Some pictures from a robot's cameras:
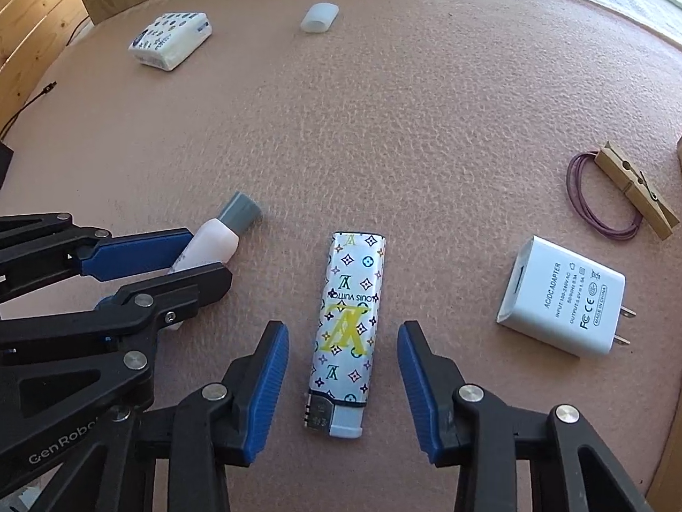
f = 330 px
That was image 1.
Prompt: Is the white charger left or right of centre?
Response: Right

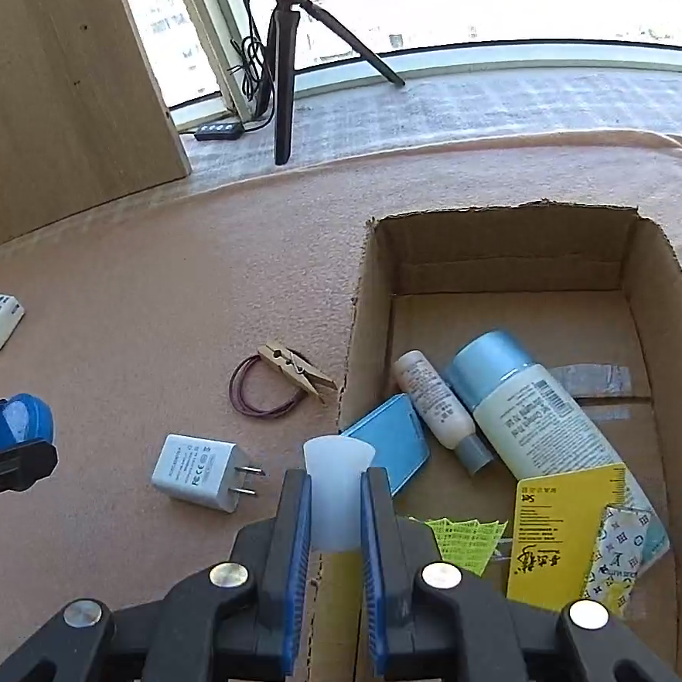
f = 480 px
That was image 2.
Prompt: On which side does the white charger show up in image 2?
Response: Left

